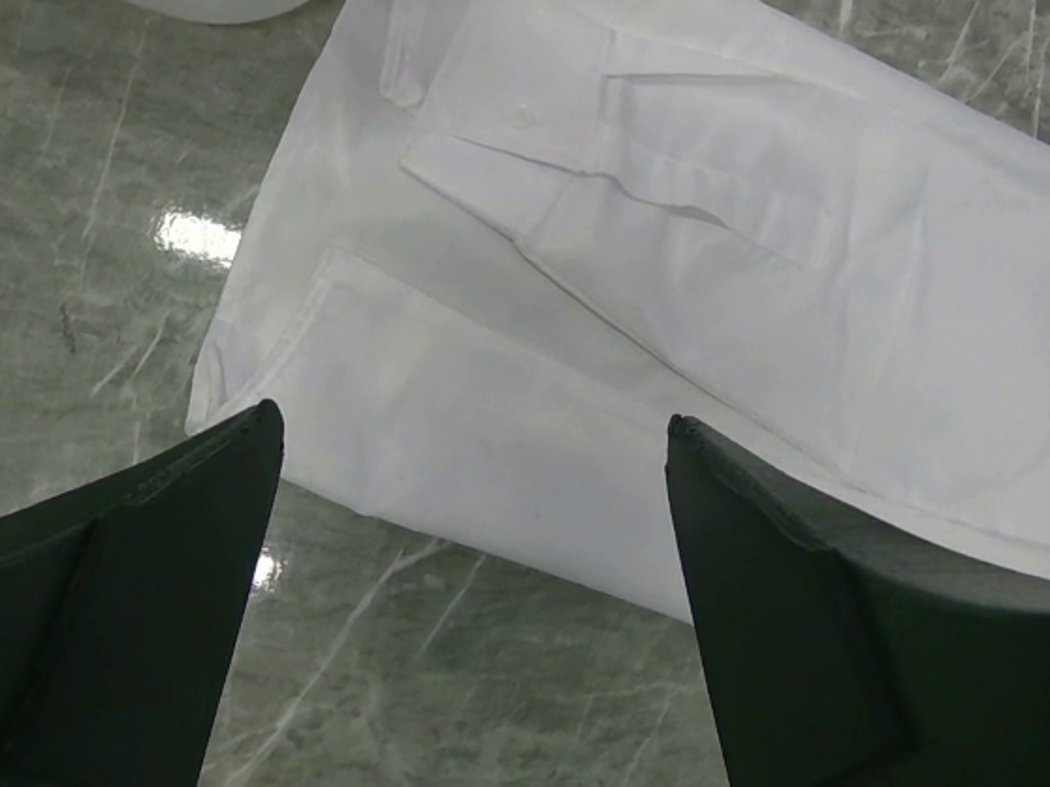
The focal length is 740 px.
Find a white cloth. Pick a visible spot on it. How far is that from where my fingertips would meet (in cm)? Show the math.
Where the fingertips would meet: at (472, 427), depth ≈ 14.9 cm
White cloth: at (862, 268), depth ≈ 32.9 cm
Ahead = object depth − fingertip depth = 32.9 − 14.9 = 18.0 cm
Right of the fingertips ≈ 16.8 cm
Down from the fingertips ≈ -5.0 cm
Straight-line distance = √(ahead² + right² + down²) = √(18.0² + 16.8² + (-5.0)²) = 25.1 cm
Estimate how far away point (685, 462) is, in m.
0.137
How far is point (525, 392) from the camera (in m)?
0.294
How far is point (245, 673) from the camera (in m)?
0.281
